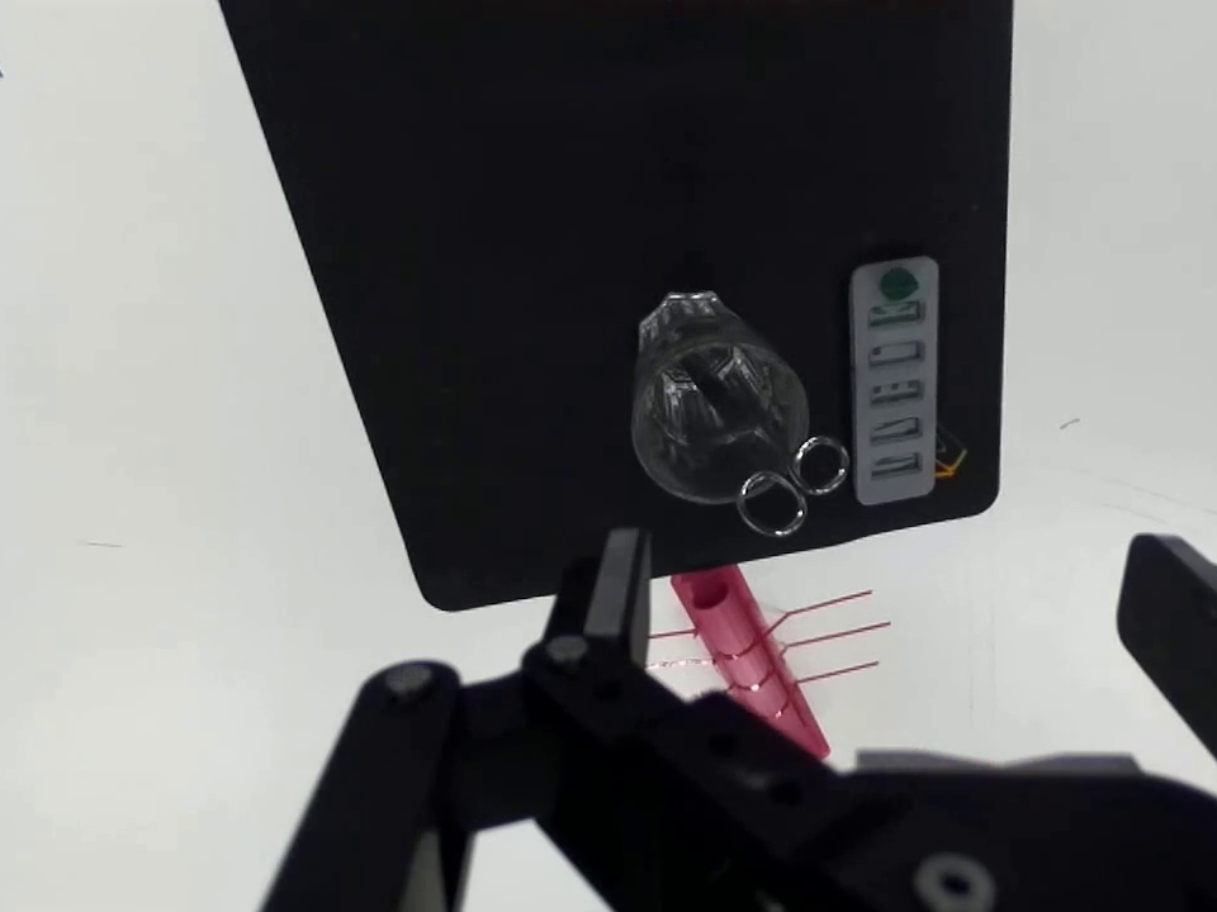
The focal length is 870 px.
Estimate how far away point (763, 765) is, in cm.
8.9
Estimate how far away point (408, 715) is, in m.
0.10
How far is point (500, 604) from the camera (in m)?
0.55
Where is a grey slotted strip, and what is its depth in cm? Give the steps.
Position in the image: (894, 379)
Edges: (894, 260), (894, 502)
Span in pixels = 502 − 260 = 242 px
Physical span ≈ 14.9 cm
Depth = focal length × physical span / span in pixels = 870 × 14.9 / 242 = 53.6 cm
